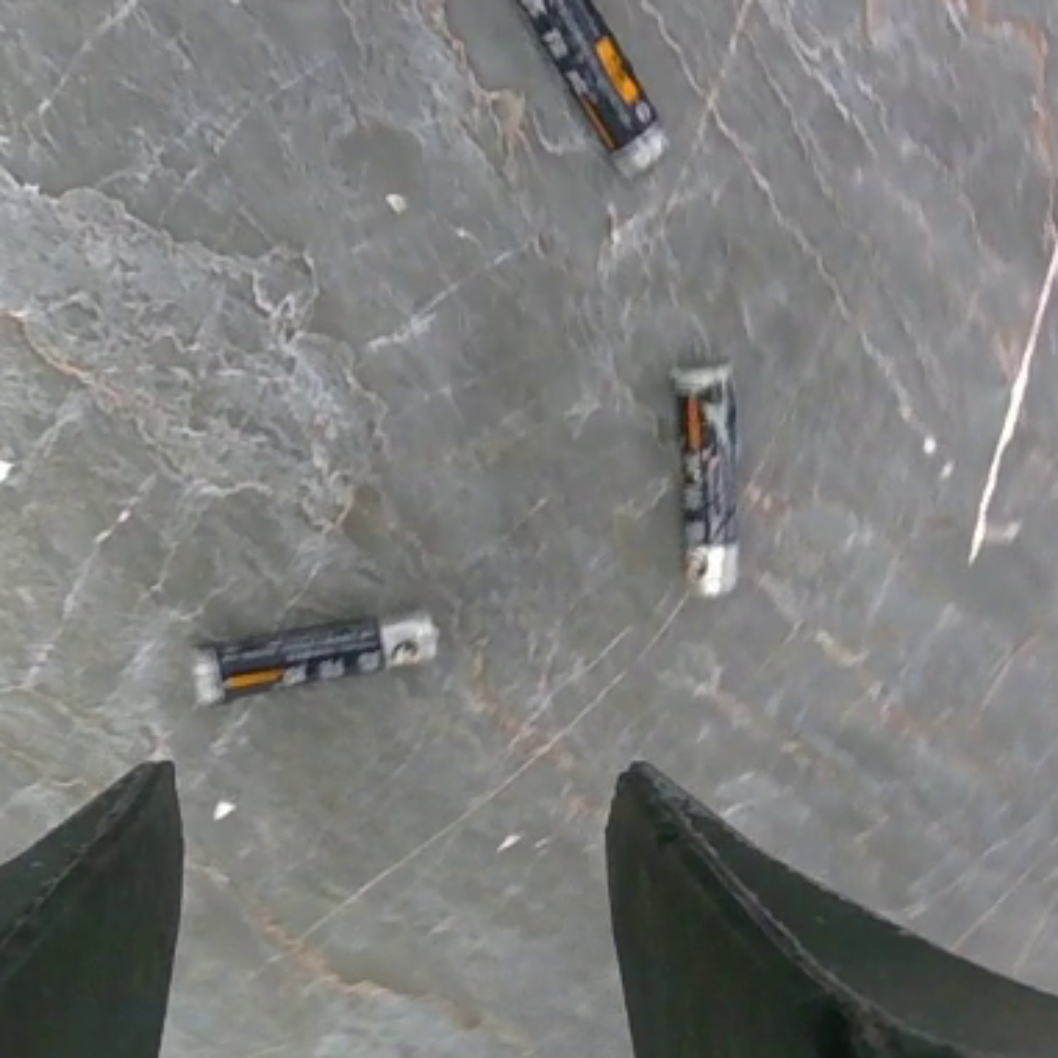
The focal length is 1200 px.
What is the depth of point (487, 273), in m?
0.198
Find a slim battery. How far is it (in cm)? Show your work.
Position in the image: (254, 665)
Endpoints: (195, 677), (436, 633)
Size in pixels = √((436 - 195)² + (677 - 633)²) = 245 px
True size ≈ 4.2 cm
Depth = focal length · true size / size in pixels = 1200 · 4.2 / 245 = 20.6 cm
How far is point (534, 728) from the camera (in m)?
0.231
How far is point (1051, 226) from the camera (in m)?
0.221
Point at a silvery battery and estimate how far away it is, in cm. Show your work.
Position in the image: (703, 381)
Endpoints: (702, 368), (716, 595)
Size in pixels = √((716 - 702)² + (595 - 368)²) = 227 px
True size ≈ 4.1 cm
Depth = focal length · true size / size in pixels = 1200 · 4.1 / 227 = 21.7 cm
